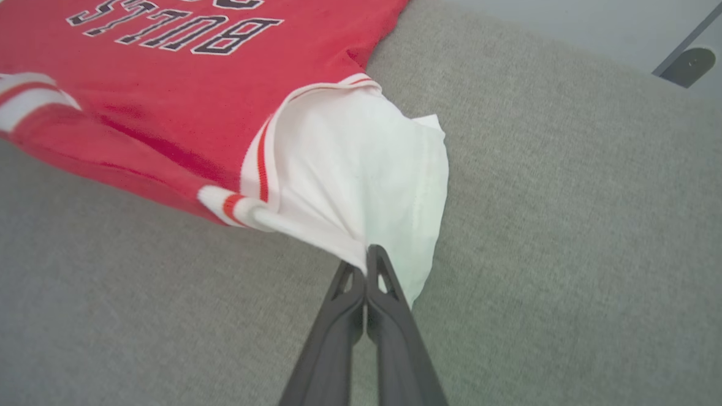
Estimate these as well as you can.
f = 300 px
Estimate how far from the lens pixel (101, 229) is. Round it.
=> 19 cm
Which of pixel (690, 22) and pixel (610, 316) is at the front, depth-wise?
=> pixel (610, 316)
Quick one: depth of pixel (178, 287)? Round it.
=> 18 cm
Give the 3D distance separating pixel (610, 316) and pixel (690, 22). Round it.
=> 38 cm
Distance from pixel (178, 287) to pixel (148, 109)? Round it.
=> 11 cm
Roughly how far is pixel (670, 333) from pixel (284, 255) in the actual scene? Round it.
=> 21 cm
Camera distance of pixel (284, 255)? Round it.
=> 18 cm
